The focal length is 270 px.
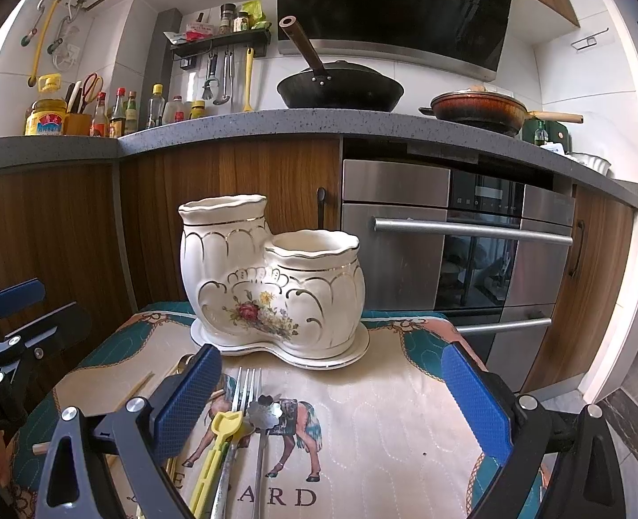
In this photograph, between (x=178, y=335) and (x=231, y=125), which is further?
(x=231, y=125)

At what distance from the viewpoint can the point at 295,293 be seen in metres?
0.20

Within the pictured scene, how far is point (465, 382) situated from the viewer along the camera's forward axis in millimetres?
82

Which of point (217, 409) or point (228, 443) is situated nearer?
point (228, 443)

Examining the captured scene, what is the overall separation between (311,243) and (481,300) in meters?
0.46

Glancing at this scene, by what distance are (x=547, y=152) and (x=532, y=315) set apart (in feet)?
1.31

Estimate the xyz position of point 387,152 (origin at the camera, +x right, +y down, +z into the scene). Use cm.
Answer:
(14.3, -22.7, 53.3)

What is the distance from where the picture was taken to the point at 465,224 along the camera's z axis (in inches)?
17.26

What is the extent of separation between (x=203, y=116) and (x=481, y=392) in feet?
3.73

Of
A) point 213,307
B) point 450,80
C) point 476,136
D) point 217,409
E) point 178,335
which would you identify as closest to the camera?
point 217,409

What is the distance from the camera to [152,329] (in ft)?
0.92

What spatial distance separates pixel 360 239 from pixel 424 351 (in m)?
0.27

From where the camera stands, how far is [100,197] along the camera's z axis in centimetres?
41.1

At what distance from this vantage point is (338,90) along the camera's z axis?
0.57 m

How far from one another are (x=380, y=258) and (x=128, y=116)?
3.029 feet

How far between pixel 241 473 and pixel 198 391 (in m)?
0.10

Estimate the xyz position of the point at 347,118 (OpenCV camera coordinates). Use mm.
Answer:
(44, -229, 401)

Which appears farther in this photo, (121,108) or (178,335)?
(121,108)

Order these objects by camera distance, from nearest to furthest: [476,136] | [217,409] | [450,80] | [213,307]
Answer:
[217,409]
[213,307]
[476,136]
[450,80]

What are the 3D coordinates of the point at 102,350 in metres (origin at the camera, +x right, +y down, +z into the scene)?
(-0.254, 0.102, 0.232)

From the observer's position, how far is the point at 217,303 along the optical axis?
220 millimetres

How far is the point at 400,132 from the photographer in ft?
1.33

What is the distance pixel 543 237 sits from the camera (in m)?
0.43
